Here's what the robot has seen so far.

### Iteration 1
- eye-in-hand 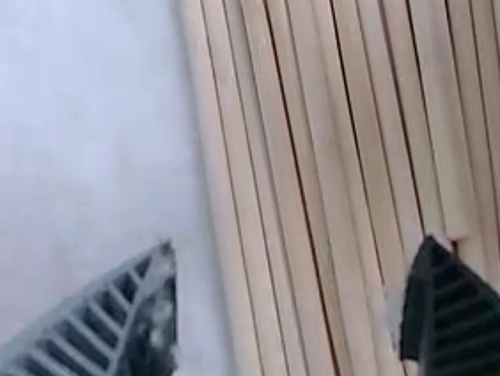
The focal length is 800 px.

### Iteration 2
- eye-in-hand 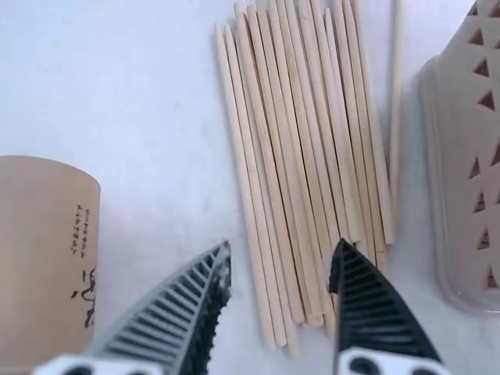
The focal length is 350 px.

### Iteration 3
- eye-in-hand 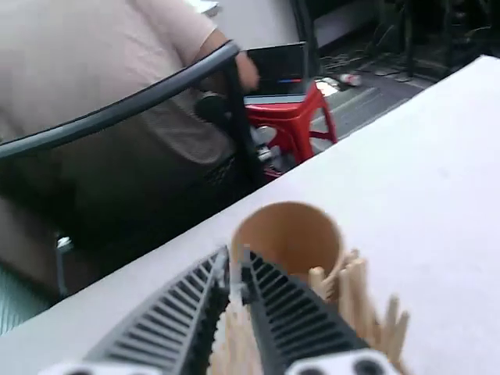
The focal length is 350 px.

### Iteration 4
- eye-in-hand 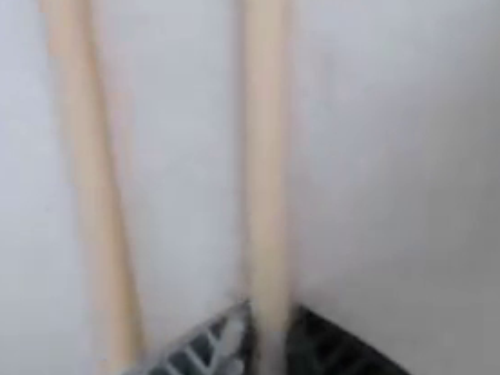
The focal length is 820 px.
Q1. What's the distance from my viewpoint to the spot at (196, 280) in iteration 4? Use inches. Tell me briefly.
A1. About 5.3 inches from the camera.

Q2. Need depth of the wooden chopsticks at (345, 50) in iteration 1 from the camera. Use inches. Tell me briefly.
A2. Somewhere near 7.6 inches.

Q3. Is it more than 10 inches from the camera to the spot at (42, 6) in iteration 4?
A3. No.

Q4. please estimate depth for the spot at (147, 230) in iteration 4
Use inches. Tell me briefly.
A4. Roughly 5.2 inches from the viewpoint.

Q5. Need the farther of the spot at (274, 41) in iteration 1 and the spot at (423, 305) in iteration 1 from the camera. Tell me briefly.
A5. Looks like the spot at (274, 41) in iteration 1.

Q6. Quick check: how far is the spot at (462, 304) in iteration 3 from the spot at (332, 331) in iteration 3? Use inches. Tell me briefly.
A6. Approximately 13.6 inches.

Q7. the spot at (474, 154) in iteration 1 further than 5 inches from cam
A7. Yes.

